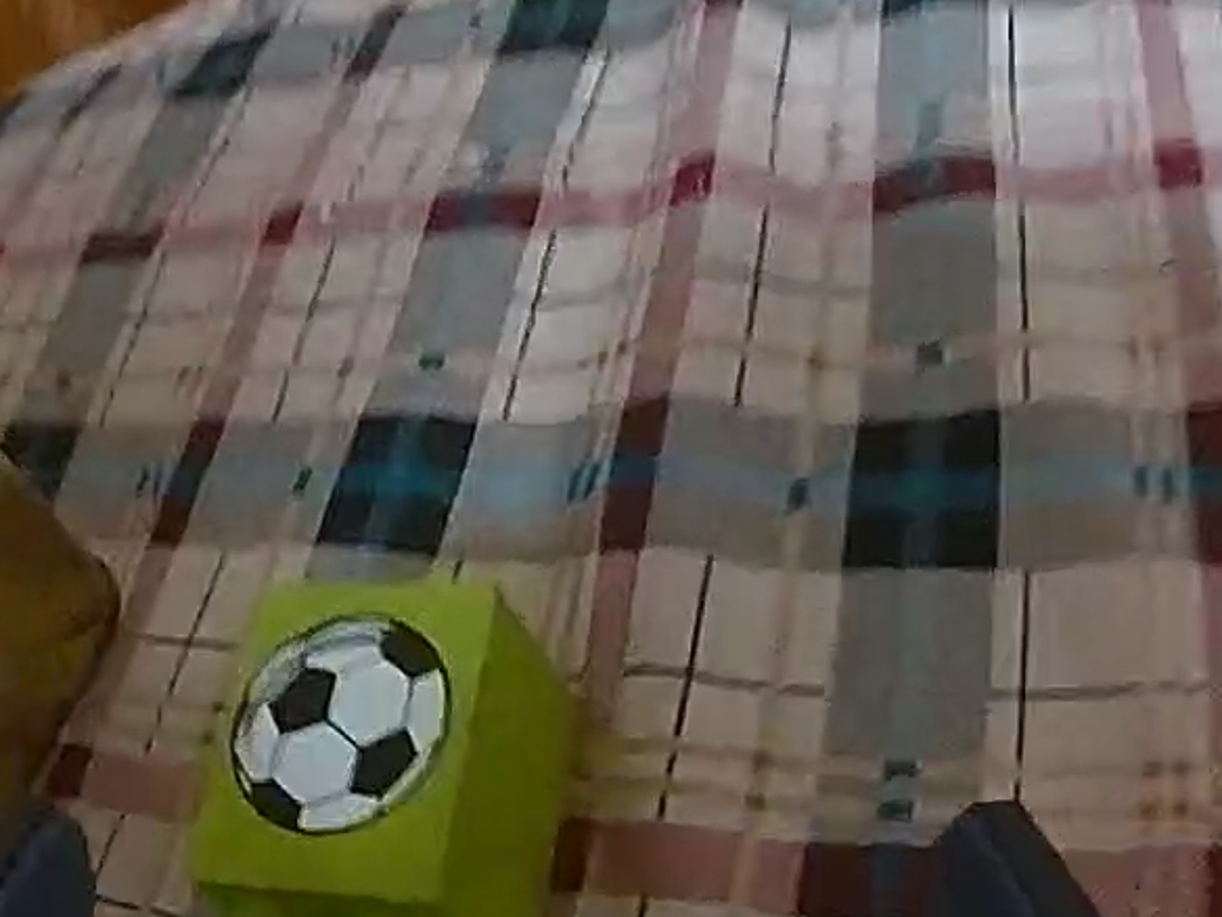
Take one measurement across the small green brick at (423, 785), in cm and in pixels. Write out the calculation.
Actual span ~ 4.1 cm
Opposite edges: (209, 750), (560, 808)
Apparent span = sqrt((560 - 209)**2 + (808 - 750)**2) = 356 px
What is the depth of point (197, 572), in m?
0.20
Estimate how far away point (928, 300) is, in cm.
18.0
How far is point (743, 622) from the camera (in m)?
0.16
